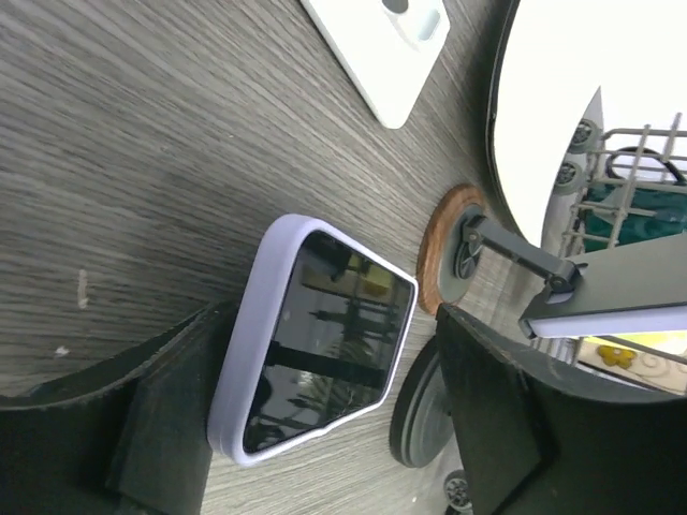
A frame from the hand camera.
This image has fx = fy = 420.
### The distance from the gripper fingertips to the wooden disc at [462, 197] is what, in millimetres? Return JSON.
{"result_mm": 158}

